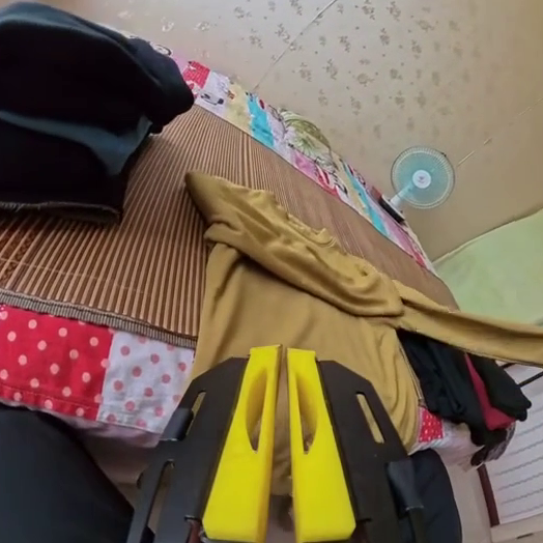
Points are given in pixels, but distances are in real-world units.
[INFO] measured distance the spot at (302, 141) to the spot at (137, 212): 109 cm
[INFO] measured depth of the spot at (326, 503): 5 cm
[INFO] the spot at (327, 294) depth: 48 cm
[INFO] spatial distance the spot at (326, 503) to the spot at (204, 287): 31 cm
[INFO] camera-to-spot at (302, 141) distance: 128 cm
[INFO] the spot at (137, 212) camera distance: 37 cm
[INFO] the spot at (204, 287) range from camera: 35 cm
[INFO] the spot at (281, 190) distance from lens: 76 cm
